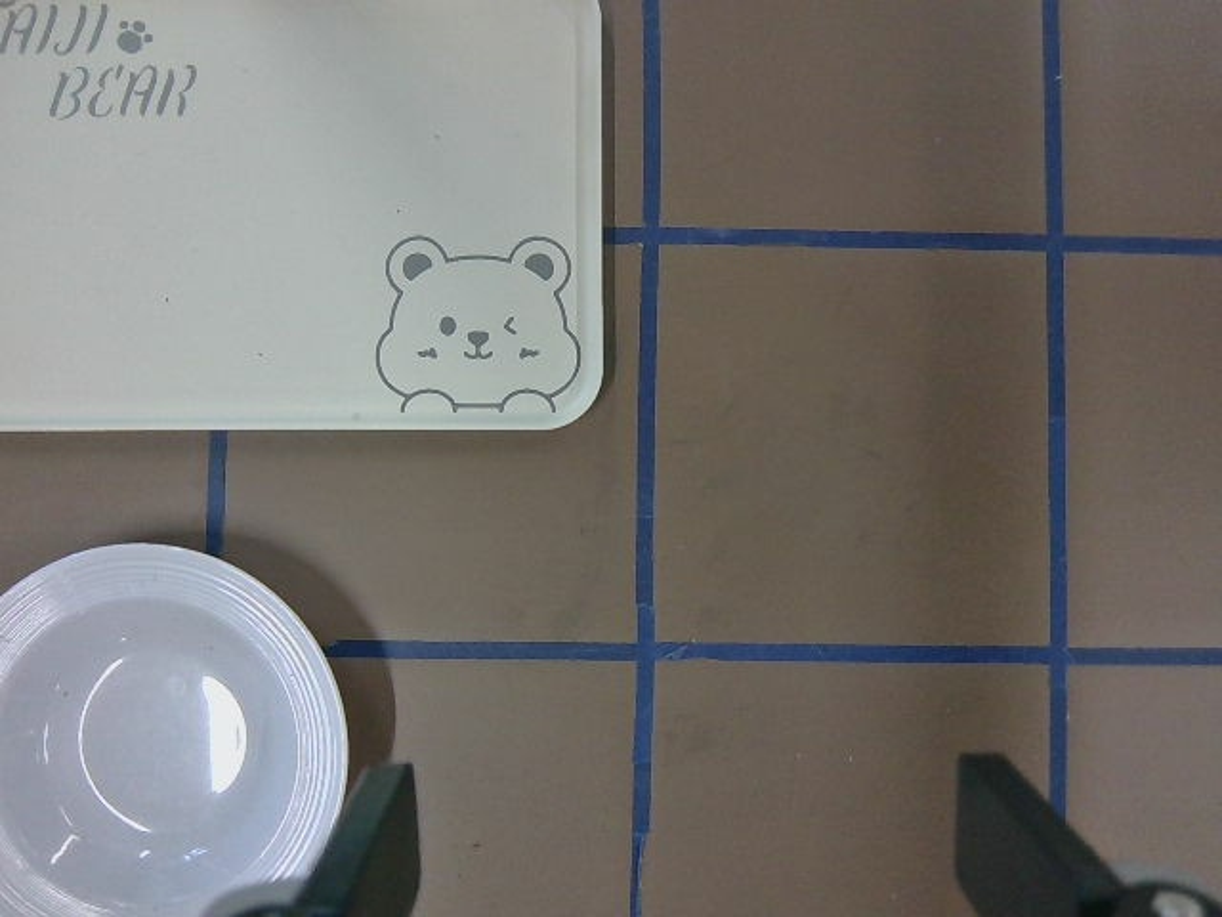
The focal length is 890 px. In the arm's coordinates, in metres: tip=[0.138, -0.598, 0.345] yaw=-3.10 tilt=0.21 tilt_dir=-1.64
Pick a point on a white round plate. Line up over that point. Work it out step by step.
White round plate: pixel (176, 740)
Spot straight below the gripper: (626, 619)
Gap right in the picture ≈ -0.255 m
Gap up in the picture ≈ -0.060 m
Picture right, in the arm's axes = (cos(yaw), sin(yaw)) = (cos(-3.10), sin(-3.10)) = (-0.999, -0.042)
Picture up, in the arm's axes = (-sin(yaw), cos(yaw)) = (0.042, -0.999)
Move = gap right × picture right + gap up × picture up = -0.255 × (-0.999, -0.042) + (-0.060) × (0.042, -0.999) = (0.252, 0.071) m
Goal = tip + move = (0.138, -0.598) + (0.252, 0.071) = (0.390, -0.527) m
Length of the move = √(0.252² + 0.071²) = 0.262 m
Lined up already (within 0.02 m)? 0.262 ≥ 0.02, so no
